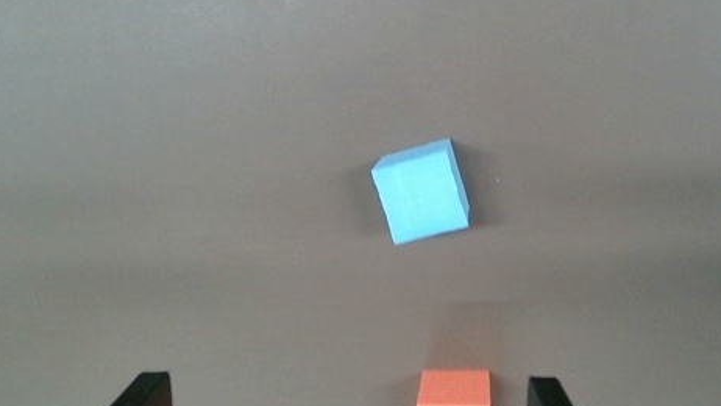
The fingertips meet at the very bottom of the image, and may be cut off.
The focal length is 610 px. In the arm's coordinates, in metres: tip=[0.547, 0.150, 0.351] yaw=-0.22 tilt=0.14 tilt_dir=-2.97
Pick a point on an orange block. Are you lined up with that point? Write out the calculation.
Orange block: at (456, 400)
Going straight down, the gripper lands at: (430, 182)
Gap right in the image ≈ 0.021 m
Gap up in the image ≈ -0.191 m
Image right, in the arm's axes = (cos(yaw), sin(yaw)) = (cos(-0.22), sin(-0.22)) = (0.976, -0.218)
Image up, in the arm's axes = (-sin(yaw), cos(yaw)) = (0.218, 0.976)
Move = gap right · image right + gap up · image up = 0.021 · (0.976, -0.218) + (-0.191) · (0.218, 0.976) = (-0.021, -0.191) m
Target = tip + move = (0.547, 0.150) + (-0.021, -0.191) = (0.526, -0.041) m
Distance to move = √((-0.021)² + (-0.191)²) = 0.192 m
Lined up (within 0.02 m)? 0.192 ≥ 0.02, so no
